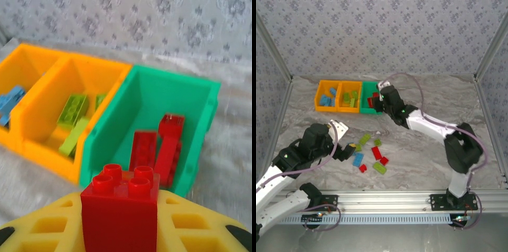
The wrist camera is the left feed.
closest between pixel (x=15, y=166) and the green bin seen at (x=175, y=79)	the green bin seen at (x=175, y=79)
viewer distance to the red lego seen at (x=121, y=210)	7.3 cm
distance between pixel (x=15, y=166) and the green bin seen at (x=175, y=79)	28.1 cm
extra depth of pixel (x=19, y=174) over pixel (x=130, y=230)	24.3 cm
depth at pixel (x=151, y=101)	32.8 cm
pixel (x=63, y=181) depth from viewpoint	29.9 cm
